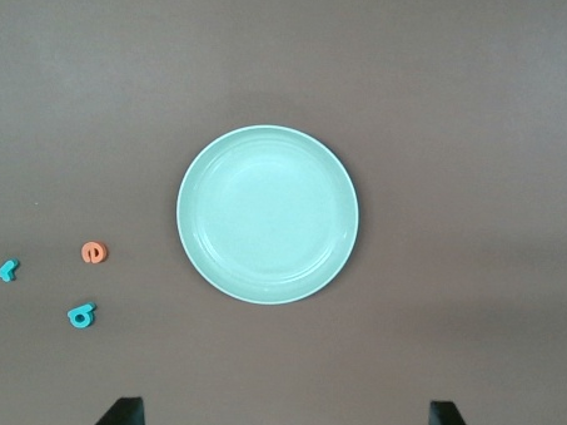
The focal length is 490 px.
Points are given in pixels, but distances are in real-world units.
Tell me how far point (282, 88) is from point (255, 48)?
5.0 cm

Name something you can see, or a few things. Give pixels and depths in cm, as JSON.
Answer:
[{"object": "green plate", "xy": [268, 215], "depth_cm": 55.3}]

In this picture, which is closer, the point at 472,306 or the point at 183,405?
the point at 472,306

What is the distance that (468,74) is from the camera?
0.51 m

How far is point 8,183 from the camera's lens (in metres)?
0.58

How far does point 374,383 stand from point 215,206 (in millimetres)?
284

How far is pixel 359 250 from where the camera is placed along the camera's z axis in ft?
1.81

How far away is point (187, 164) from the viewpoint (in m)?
0.56

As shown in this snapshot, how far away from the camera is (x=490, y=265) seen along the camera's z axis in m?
0.54

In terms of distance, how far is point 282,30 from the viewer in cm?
52.7

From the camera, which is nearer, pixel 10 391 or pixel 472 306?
pixel 472 306

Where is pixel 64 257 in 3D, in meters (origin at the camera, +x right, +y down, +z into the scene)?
(-0.257, 0.054, 0.589)

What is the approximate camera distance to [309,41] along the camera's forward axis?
526 mm

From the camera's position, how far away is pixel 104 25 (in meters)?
0.55

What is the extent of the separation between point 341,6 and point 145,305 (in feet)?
1.33

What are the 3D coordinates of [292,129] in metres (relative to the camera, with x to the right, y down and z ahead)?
(0.010, -0.087, 0.516)

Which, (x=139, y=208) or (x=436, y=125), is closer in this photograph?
(x=436, y=125)

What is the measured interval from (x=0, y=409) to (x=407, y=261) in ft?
1.78
